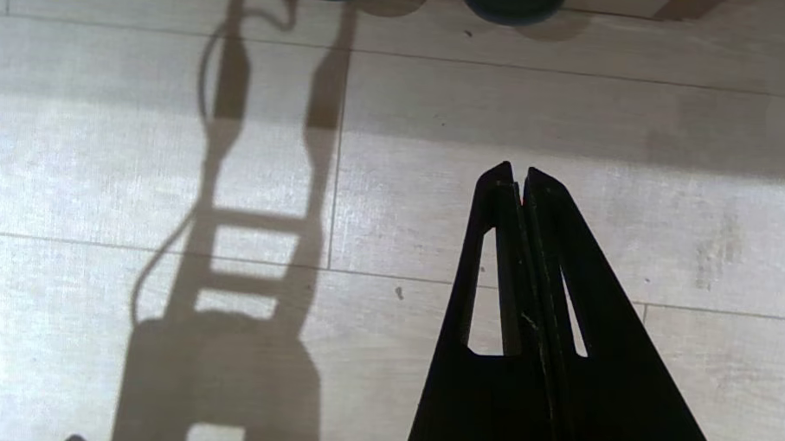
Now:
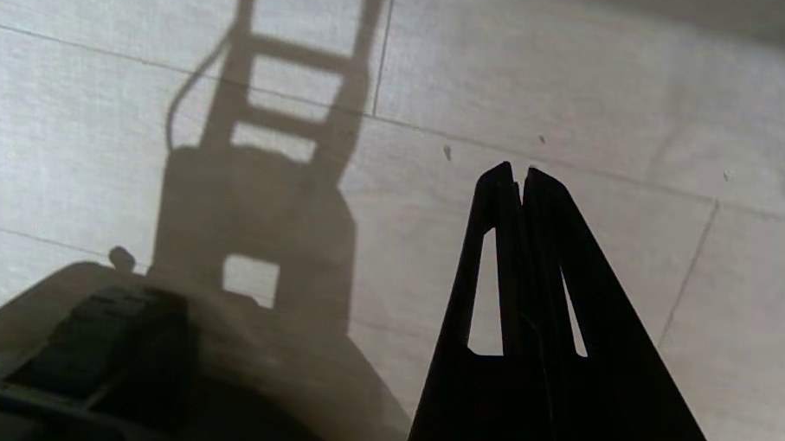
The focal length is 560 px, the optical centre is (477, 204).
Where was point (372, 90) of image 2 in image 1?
[326, 245]
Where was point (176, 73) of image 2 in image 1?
[142, 252]
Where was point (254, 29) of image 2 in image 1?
[217, 205]
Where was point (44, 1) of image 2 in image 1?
[20, 203]
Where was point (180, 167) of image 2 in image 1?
[144, 341]
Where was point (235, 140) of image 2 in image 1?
[199, 307]
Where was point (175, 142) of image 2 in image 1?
[139, 317]
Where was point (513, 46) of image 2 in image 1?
[445, 192]
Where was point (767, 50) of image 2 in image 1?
[654, 169]
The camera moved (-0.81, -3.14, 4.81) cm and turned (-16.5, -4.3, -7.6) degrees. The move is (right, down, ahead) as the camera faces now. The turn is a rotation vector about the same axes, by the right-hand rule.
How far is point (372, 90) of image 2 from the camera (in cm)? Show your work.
In image 1: (326, 245)
Lens distortion: small
Corrected for the turn = (326, 245) rotated by (16.5, 4.3, 7.6) degrees = (374, 65)
Shift in y = 65 - 90 = -25 px
Pixels from centre = 65 - 204 = -139 px
Depth = (focal length · move down - pixels from centre · move ahead) / shift = (560 · (-3.14) - (-139) · 4.81) / (-25) = (-1758.4 - (-668.59)) / (-25) = -1089.81 / (-25) = 43.6 cm
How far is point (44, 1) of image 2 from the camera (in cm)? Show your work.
In image 1: (20, 203)
Lens distortion: small
Corrected for the turn = (20, 203) rotated by (16.5, 4.3, 7.6) degrees = (77, -17)
Shift in x = 77 - 44 = 33 px
Pixels from centre = 77 - 477 = -400 px
Depth = (focal length · move right - pixels from centre · move ahead) / shift = (560 · (-0.81) - (-400) · 4.81) / 33 = (-453.6 - (-1924)) / 33 = 1470.4 / 33 = 44.6 cm
